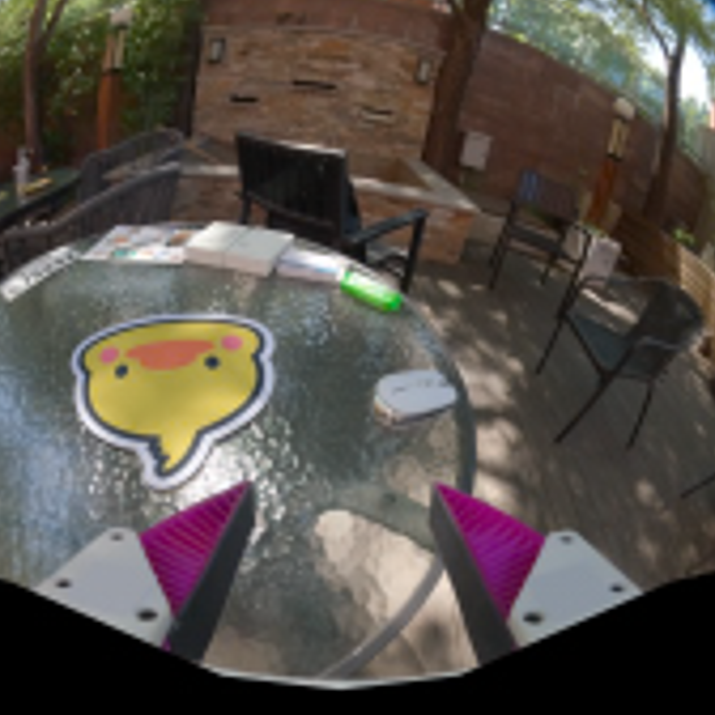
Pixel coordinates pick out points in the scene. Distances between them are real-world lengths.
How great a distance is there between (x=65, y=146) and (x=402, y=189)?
3.710 m

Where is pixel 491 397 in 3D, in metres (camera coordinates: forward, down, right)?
(1.562, 0.178, 0.591)

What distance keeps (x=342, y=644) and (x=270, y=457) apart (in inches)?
6.76

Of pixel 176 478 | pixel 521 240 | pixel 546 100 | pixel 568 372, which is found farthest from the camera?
pixel 546 100

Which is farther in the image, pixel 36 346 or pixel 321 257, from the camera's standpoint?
pixel 321 257

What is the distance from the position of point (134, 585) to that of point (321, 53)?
168.87 inches

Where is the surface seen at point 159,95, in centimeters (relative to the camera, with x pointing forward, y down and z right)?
(259.5, -261.4, -193.9)

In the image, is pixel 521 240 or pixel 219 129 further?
pixel 219 129

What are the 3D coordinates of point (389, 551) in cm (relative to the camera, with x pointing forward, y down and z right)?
(26.3, 15.1, 2.6)

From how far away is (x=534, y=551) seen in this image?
9.7 centimetres

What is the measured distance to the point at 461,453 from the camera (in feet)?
1.168

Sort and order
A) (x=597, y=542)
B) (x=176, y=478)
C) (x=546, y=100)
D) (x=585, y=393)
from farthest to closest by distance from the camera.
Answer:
(x=546, y=100)
(x=585, y=393)
(x=597, y=542)
(x=176, y=478)

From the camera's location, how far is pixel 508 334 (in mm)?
2000

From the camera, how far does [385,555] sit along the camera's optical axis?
0.260 m

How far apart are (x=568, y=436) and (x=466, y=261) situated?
5.369ft

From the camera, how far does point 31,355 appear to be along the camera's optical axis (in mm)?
322

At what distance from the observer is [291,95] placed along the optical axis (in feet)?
10.429

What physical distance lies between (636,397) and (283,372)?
2.282 m

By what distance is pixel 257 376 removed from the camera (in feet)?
1.260

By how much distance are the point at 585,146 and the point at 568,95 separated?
2.529 feet

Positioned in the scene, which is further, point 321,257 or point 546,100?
point 546,100

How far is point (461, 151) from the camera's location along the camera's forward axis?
3.773 metres

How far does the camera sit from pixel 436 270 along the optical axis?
2.428m
